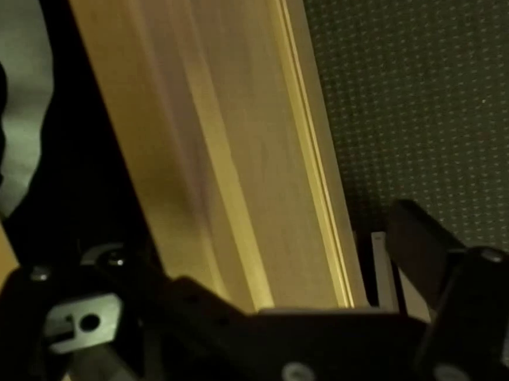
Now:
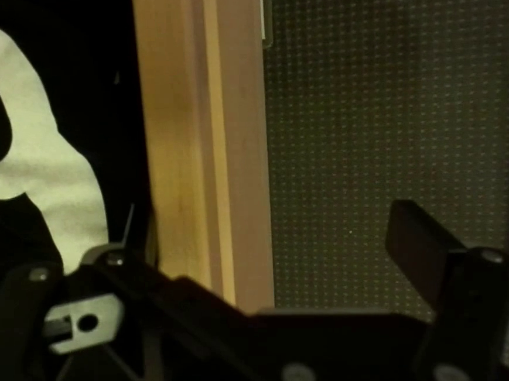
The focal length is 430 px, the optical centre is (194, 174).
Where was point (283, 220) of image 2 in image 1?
[398, 105]
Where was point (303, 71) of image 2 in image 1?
out of view
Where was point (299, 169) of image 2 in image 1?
[411, 40]
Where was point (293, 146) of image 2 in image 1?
[399, 14]
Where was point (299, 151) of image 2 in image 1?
[407, 19]
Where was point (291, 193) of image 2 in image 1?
[404, 71]
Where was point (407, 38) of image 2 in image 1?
out of view
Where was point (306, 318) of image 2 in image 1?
on the gripper
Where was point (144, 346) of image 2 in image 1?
on the gripper
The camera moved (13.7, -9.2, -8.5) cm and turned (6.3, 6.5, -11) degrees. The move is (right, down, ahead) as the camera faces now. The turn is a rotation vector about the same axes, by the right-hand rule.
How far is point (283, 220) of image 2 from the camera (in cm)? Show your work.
In image 1: (398, 105)
Lens distortion: small
Without the rotation = (398, 105) rotated by (-6.3, -6.5, 11) degrees = (345, 188)
Shift in x = 345 - 283 = 62 px
Pixels from centre = 345 - 194 = 151 px
Depth = (focal length * move right - pixels from centre * move ahead) / shift = (430 * 13.7 - 151 * (-8.5)) / 62 = (5891 - (-1283.5)) / 62 = 7174.5 / 62 = 115.7 cm
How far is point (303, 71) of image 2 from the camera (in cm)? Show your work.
In image 1: out of view, so can't triangulate
Estimated depth ≈ 108.8 cm
